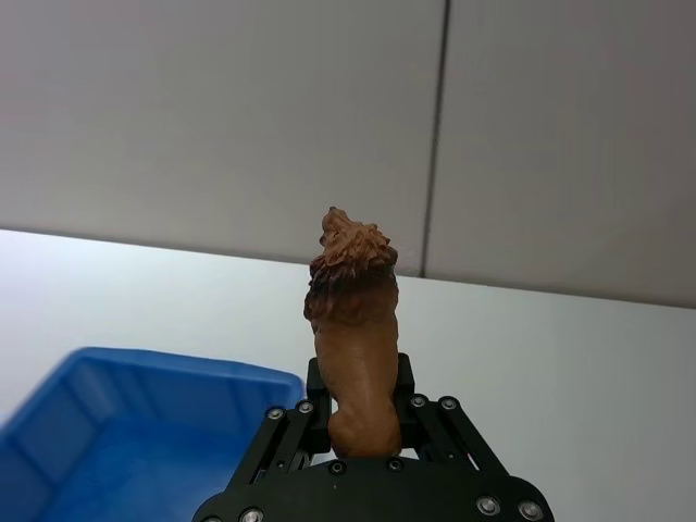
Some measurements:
[request] Tell me how far into the scene the spot at (402,200) sits, measured from the camera. In centimetres, please.
[reply] 44.9
[request] Guess how far the spot at (281,39) is from the lens. In centimetres, please.
[reply] 38.5
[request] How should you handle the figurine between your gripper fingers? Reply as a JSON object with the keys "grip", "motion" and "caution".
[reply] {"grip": "keep a steady, gentle hold on the smooth body", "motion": "move slowly and lower it before letting go", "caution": "avoid knocking the textured, shaggy end against anything"}
[request] Taking depth into account, what's the distance between the brown doll at (353,325) and the table at (564,348), in centimetres?
[reply] 32.3
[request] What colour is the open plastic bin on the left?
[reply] The bin is blue.
[request] The table at (564,348) — depth, in centimetres?
[reply] 39.6
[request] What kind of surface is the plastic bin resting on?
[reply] A plain white tabletop
